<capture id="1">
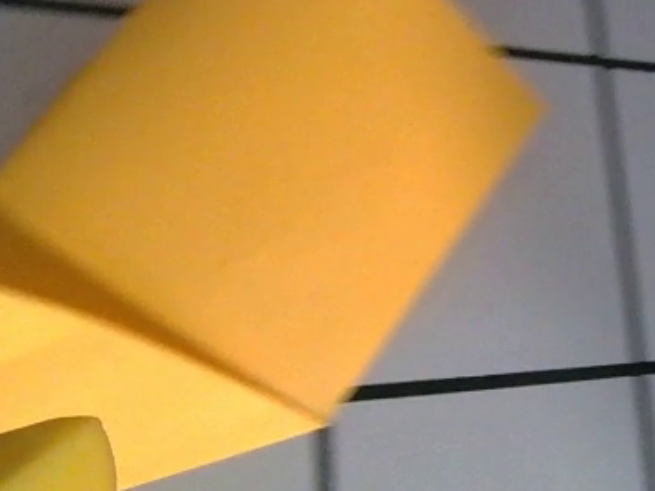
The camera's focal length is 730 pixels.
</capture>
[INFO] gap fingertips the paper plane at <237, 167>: 9.0 cm
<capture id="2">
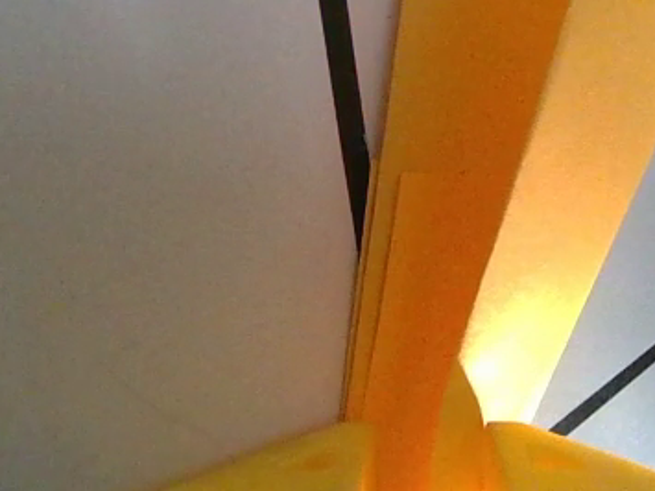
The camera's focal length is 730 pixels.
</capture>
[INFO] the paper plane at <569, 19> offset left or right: right by 1.7 cm
